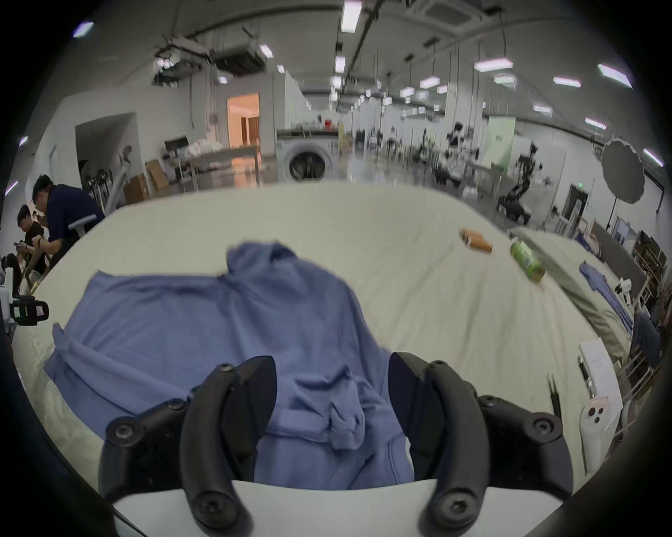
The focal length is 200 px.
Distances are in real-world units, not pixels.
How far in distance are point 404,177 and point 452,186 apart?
115.9cm

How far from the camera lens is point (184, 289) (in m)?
0.26

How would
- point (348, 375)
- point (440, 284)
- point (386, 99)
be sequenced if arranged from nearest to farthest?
point (348, 375), point (440, 284), point (386, 99)

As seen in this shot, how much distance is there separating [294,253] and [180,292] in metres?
0.21

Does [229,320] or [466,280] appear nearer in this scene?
[229,320]

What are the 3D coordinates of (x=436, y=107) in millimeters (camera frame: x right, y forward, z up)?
(3763, 5172, 6071)

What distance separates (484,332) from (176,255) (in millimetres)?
598

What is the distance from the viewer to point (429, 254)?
385 mm

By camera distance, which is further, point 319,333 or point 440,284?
point 440,284

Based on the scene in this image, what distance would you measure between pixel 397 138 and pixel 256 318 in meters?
8.00

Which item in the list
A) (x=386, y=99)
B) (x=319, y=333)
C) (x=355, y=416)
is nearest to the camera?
(x=355, y=416)

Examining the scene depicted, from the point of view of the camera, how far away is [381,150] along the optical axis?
6371 millimetres

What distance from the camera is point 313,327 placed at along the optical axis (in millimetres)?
239

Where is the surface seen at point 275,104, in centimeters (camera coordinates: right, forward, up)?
(-185.2, 456.3, 509.7)

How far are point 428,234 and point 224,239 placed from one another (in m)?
0.49

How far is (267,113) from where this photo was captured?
473.8 centimetres

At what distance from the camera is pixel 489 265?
1.216 feet

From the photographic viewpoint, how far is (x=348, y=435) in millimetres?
141

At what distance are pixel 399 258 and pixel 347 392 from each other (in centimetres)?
26.3

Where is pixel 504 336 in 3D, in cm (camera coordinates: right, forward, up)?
(25.8, 22.0, -10.3)

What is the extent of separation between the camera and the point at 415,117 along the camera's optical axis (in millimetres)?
5580

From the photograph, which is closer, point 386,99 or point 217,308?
point 217,308

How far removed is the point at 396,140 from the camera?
6.13m
